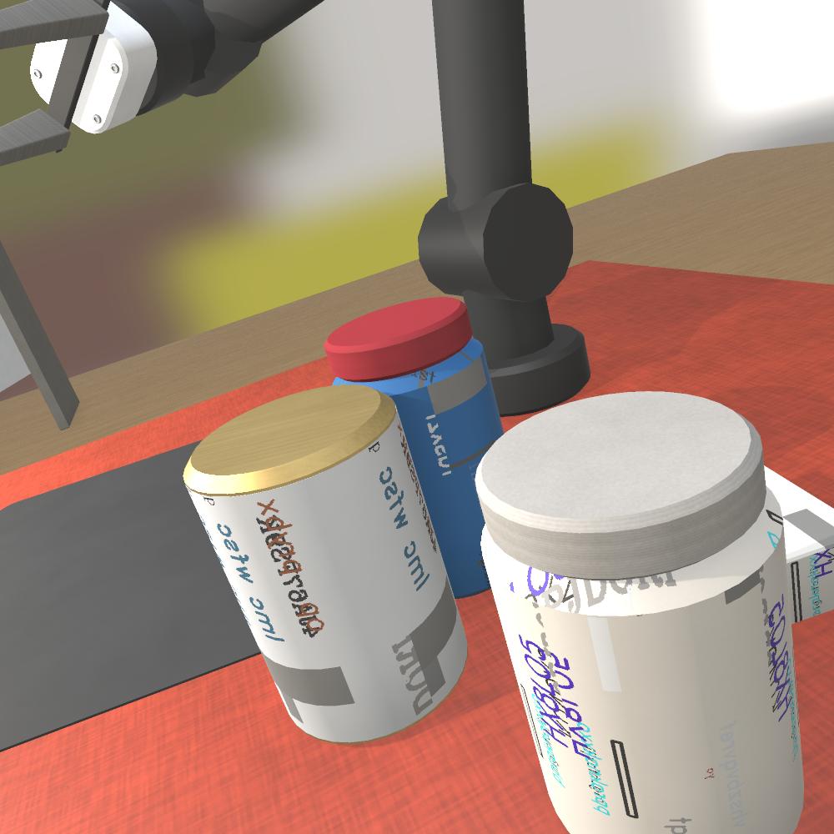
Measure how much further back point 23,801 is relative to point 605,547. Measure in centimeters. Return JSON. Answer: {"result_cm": 12.5}
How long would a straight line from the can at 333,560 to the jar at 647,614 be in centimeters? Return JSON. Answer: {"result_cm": 10.2}
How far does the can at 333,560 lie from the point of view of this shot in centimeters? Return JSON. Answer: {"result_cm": 20.6}
